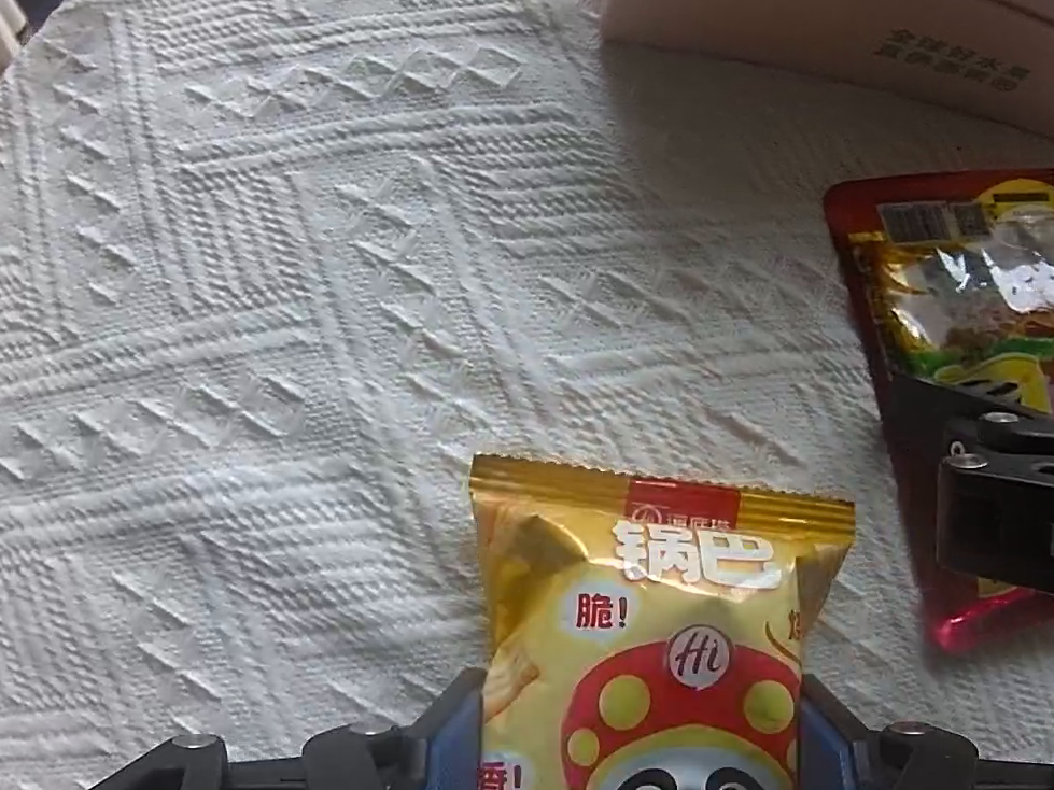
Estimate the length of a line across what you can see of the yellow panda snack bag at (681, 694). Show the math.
Actual size ≈ 5.4 cm
Edges: (484, 689), (800, 697)
Size in pixels = √((800 − 484)² + (697 − 689)²) = 316 px
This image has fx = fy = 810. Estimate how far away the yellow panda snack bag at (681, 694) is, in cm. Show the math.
Distance from the camera = focal length × actual size ÷ size in pixels = 810 × 5.4 ÷ 316 = 13.8 cm
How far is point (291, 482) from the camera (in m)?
0.17
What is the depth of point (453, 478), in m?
0.17
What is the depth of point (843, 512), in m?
0.15
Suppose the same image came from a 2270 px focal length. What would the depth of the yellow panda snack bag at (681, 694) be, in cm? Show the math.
Distance from the camera = focal length × actual size ÷ size in pixels = 2270 × 5.4 ÷ 316 = 38.8 cm
